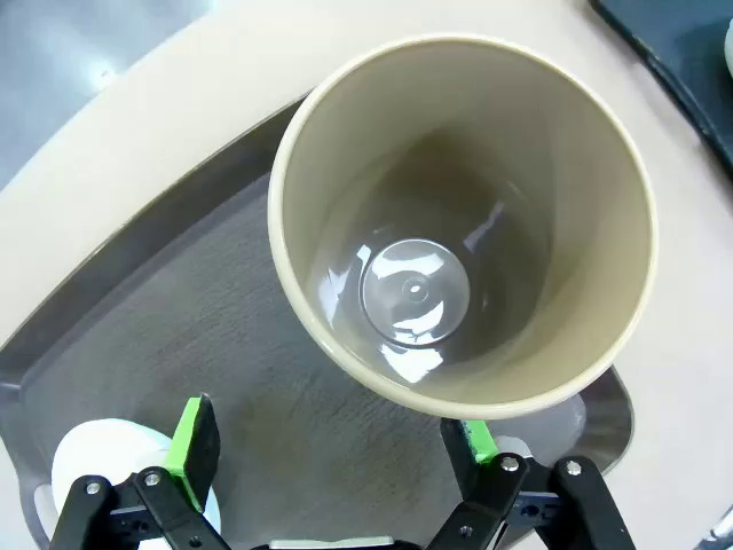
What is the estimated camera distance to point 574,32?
26.1 centimetres

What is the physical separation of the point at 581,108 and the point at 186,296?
0.765ft

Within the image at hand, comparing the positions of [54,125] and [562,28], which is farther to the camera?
[54,125]

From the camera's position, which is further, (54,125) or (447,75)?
(54,125)

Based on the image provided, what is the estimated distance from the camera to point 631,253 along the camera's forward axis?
8.5 centimetres

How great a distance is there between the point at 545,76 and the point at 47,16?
7.749 feet

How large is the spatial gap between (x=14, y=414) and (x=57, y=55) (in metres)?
1.888

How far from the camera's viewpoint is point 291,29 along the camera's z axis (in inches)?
10.79

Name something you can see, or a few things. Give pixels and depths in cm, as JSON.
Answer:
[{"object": "grey mat", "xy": [173, 334], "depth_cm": 24.3}]

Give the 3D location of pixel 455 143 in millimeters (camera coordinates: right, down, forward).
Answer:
(32, -46, 129)

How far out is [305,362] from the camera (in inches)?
9.30

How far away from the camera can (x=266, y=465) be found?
0.755 feet

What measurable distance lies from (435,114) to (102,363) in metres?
0.259

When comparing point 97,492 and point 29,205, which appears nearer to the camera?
point 97,492

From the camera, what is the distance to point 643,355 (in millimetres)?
228

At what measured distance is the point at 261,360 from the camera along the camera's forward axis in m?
0.238

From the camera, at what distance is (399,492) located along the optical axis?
0.733 ft

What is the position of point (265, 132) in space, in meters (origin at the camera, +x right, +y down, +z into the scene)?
(-0.057, -0.093, 0.242)
